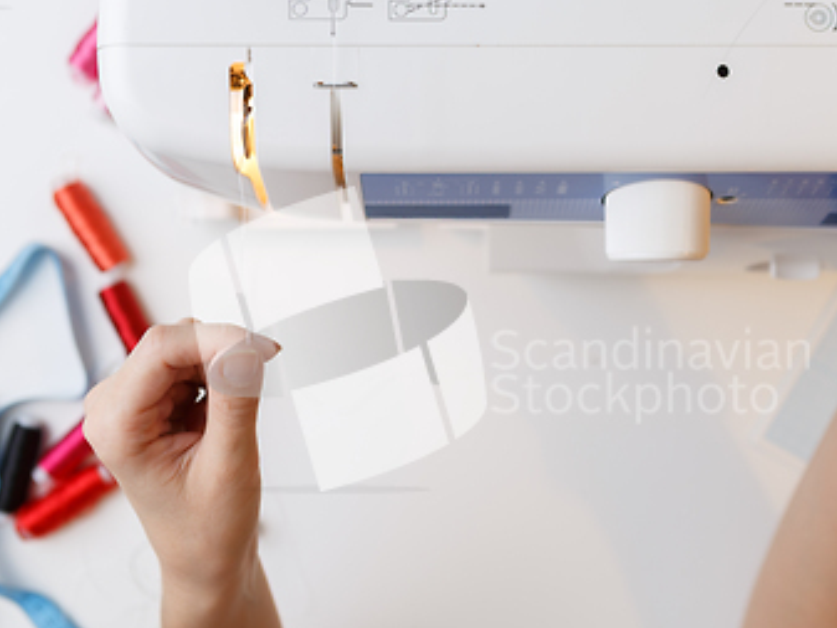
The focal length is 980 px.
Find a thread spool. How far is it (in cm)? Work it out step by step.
Position in the image: (63, 502)
Edge pixels: (18, 532), (110, 475)
Size in pixels = √((110 − 18)² + (532 − 475)²) = 108 px
True size ≈ 5.9 cm
Depth = focal length × true size ÷ size in pixels = 980 × 5.9 ÷ 108 = 53.5 cm
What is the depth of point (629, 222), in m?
0.370
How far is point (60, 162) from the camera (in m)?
0.533
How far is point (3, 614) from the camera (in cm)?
53.9
